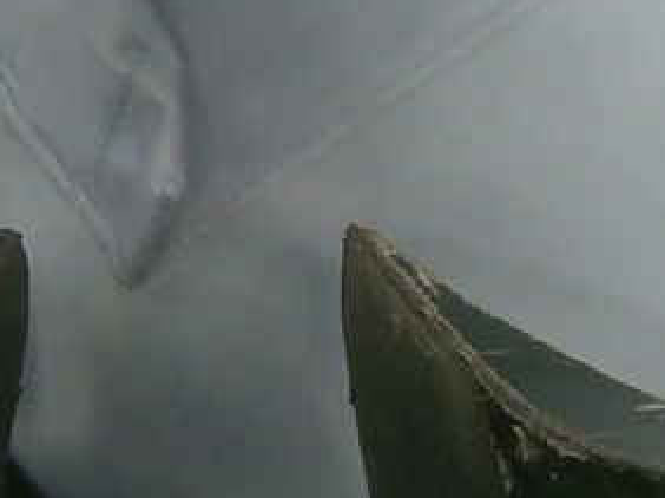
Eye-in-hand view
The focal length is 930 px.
From where the picture was taken, the point at 291,461 is about 183 mm away.
The z-distance from the camera to the point at 8,199 is 206 mm.
The distance between the lens and the point at 178,291 is 201 mm.
The point at 350,57 appears at a camera distance of 197 mm.
Relative to the camera, the point at 53,123 sits at a depth of 206 mm.
